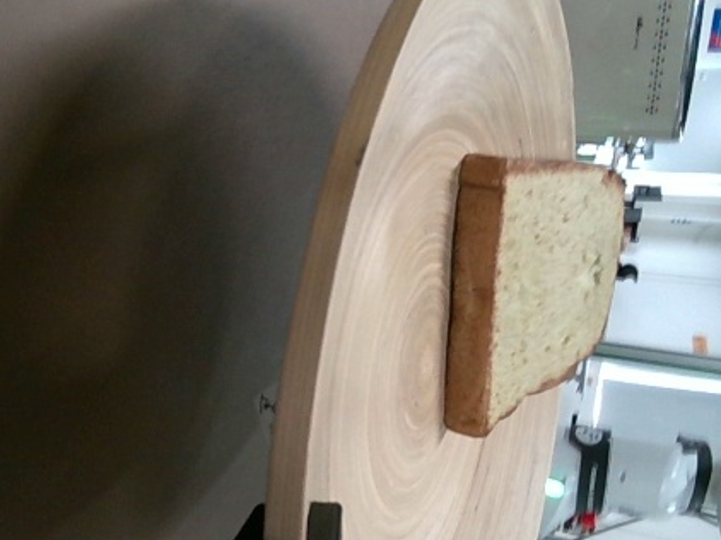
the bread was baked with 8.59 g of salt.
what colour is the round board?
light tan wood
Could you check which is nearer to the camera, the surface at 330,253 or the plate at 380,438?
the surface at 330,253
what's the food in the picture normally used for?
it's bread, so it's normally eaten, often toasted or made into a sandwich.
Distance of the surface at 527,469 from the lens?
about 33.7 cm
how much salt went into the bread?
8.59 g
Need depth of the surface at 315,275 from the camera.
about 12.4 cm
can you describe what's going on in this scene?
the photo is turned on its side and shows a thick piece of bread sitting on a round wooden board. there's a big dark shadow on the plain surface next to it. the background looks like a bright room with some equipment in it.
How far off is the surface at 207,214 from whoever took this picture?
about 22.1 cm
